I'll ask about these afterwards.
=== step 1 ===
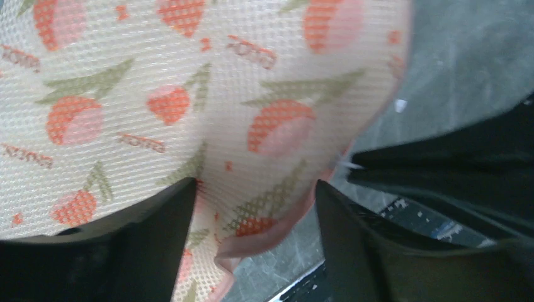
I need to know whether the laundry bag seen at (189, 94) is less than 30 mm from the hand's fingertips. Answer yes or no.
no

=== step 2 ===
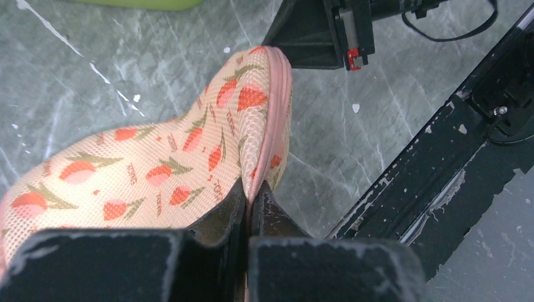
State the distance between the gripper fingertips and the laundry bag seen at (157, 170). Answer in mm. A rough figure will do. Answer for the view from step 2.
144

